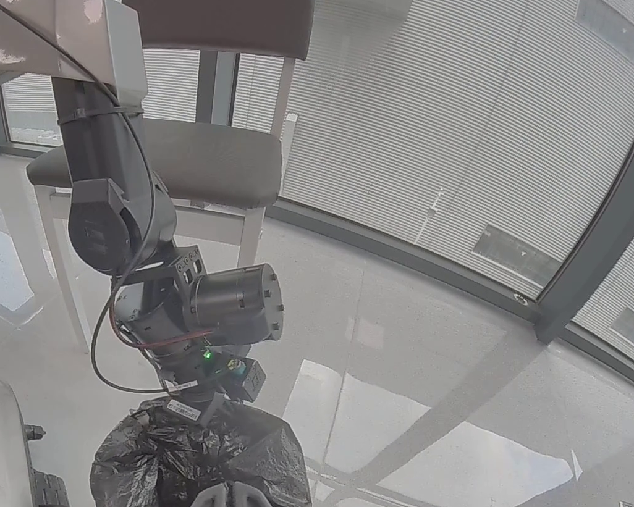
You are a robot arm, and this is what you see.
i need the depth for pixel <362, 341>
Answer: 87 cm.
What's the range from the camera to pixel <495, 275>?
Answer: 130 cm.
What's the z-distance of pixel <298, 393> from the camera?
Answer: 67 cm.
How far from the camera would you say pixel <261, 175> is?
Answer: 44 cm.
Would you say pixel <266, 105> sits under 200 cm away from the camera? True or false?
Answer: True.
